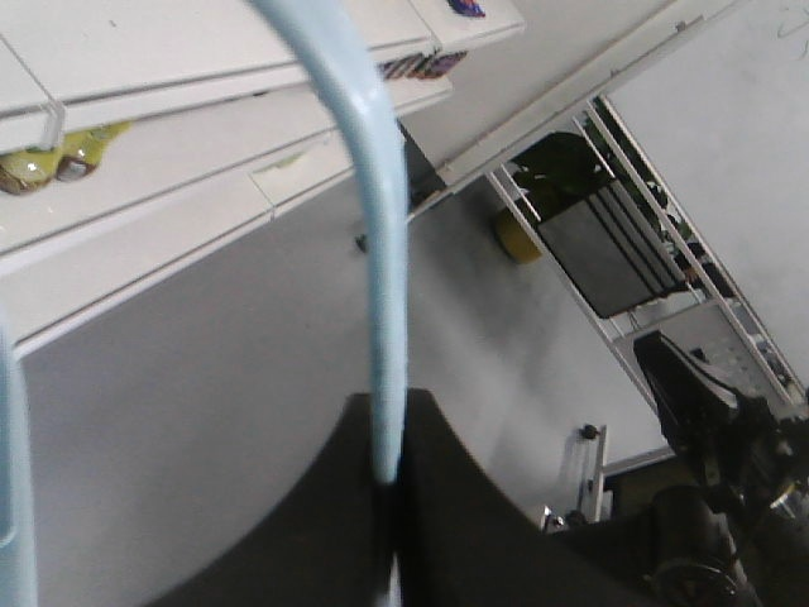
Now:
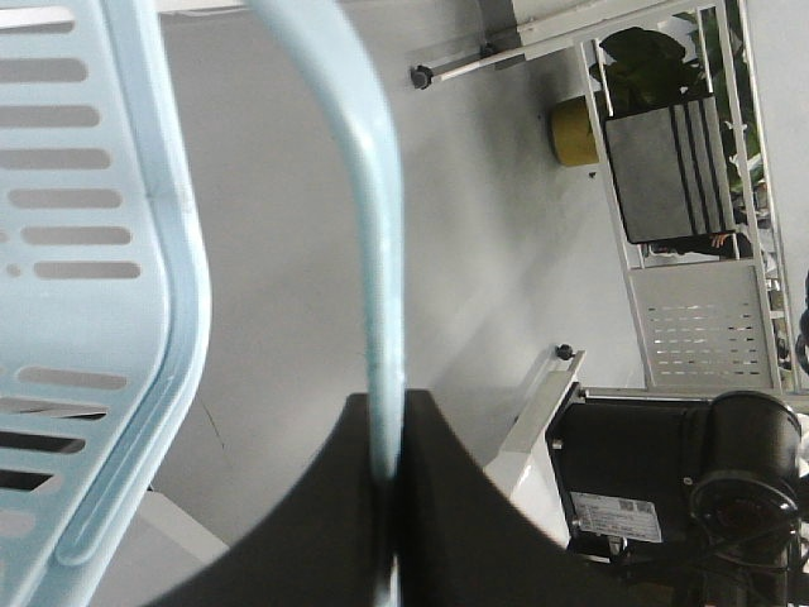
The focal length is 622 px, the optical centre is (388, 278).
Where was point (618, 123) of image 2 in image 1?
[548, 224]
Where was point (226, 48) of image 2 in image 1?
[194, 290]
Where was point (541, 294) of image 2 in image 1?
[545, 388]
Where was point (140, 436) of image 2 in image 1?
out of view
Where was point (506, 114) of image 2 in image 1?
[452, 241]
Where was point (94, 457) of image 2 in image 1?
out of view
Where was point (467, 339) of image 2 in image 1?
[490, 460]
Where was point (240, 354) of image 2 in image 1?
hidden
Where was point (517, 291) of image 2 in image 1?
[521, 395]
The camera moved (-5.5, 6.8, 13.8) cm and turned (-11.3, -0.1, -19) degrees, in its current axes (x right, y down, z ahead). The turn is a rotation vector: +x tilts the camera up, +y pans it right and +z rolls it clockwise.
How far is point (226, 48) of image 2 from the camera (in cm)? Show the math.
In image 1: (194, 290)
Lens distortion: small
Without the rotation = (194, 290) rotated by (11.3, 0.1, 19) degrees = (218, 102)
Parallax in y = 102 − 48 = 54 px
Pixels from centre = 102 − 278 = -176 px
Depth = (focal length × move down − pixels from centre × move ahead) / parallax = (622 × 6.8 − (-176) × 13.8) / 54 = (4229.6 − (-2428.8)) / 54 = 6658.4 / 54 = 123.3 cm
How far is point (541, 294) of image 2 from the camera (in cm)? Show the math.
In image 1: (545, 388)
Lens distortion: small
Without the rotation = (545, 388) rotated by (11.3, 0.1, 19) degrees = (519, 311)
Parallax in x = 519 − 541 = -22 px
Pixels from centre = 519 − 388 = 131 px
Depth = (focal length × move right − pixels from centre × move ahead) / parallax = (622 × (-5.5) − 131 × 13.8) / (-22) = (-3421 − 1807.8) / (-22) = -5228.8 / (-22) = 237.7 cm
